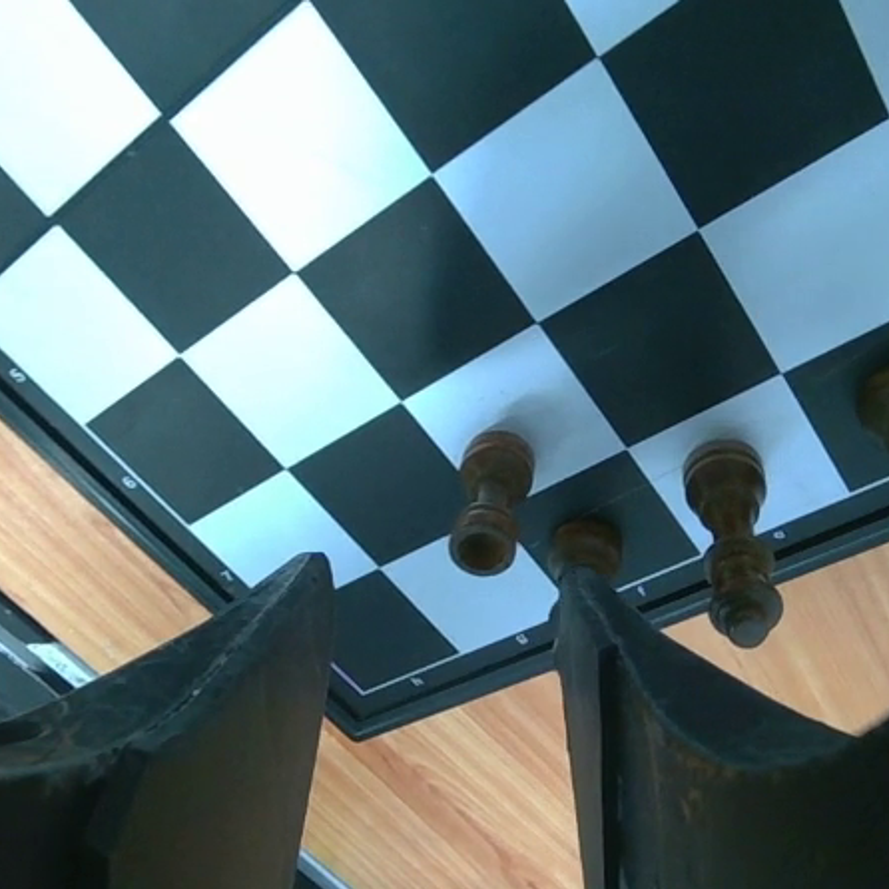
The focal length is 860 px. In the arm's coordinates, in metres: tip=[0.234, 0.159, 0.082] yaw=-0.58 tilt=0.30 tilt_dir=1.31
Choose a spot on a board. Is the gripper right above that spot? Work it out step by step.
Board: at (288, 240)
Spot straight below the gripper: (467, 454)
Error right in the image ≈ -0.037 m
Error up in the image ≈ 0.043 m
Image right, in the arm's axes = (cos(yaw), sin(yaw)) = (cos(-0.58), sin(-0.58)) = (0.836, -0.548)
Image up, in the arm's axes = (-sin(yaw), cos(yaw)) = (0.548, 0.836)
Move = error right * image right + error up * image up = -0.037 * (0.836, -0.548) + 0.043 * (0.548, 0.836) = (-0.007, 0.056) m
Goal = tip + move = (0.234, 0.159) + (-0.007, 0.056) = (0.227, 0.215) m
Length of the move = sqrt((-0.007)^2 + 0.056^2) = 0.056 m
Lined up (within 0.02 m)? 0.056 >= 0.02, so no
